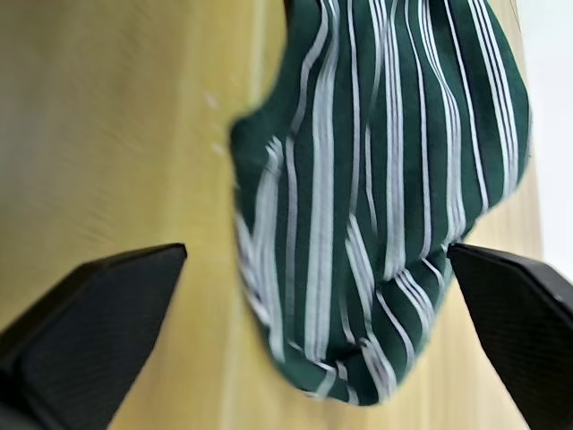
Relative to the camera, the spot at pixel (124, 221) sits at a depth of 11.1 centimetres.
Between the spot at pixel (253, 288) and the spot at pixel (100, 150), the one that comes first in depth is the spot at pixel (100, 150).
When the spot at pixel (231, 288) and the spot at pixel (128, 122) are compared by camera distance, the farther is the spot at pixel (231, 288).
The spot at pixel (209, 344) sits 12.7 centimetres from the camera.
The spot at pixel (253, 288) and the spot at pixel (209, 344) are 3.3 centimetres apart.
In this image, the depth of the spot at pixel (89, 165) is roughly 10.5 centimetres.
